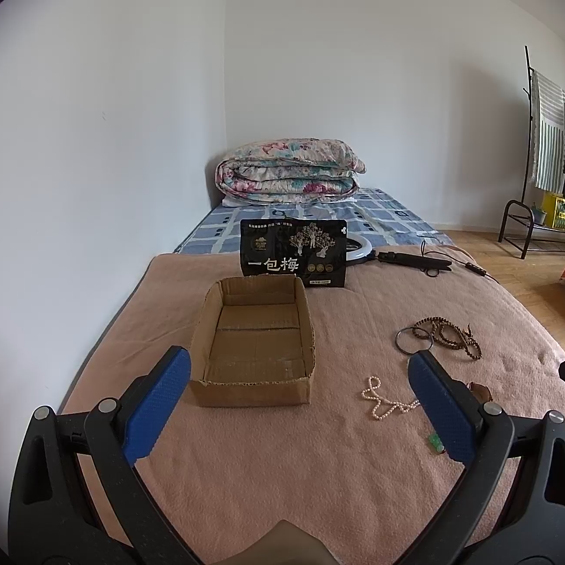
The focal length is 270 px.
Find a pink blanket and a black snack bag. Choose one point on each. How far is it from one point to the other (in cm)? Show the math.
Pink blanket: pixel (361, 483), depth ≈ 23.0 cm
Black snack bag: pixel (308, 250), depth ≈ 58.5 cm
Gap in the image plane ≈ 29.6 cm
Depth gap = 58.5 − 23.0 = 35.5 cm
Straight-line distance = √(gap in the image plane² + depth gap²) = √(29.6² + 35.5²) = 46.2 cm
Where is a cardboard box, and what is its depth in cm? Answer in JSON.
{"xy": [253, 342], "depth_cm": 44.5}
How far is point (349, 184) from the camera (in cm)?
129.7
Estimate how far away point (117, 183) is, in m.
0.506
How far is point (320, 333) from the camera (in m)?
0.470
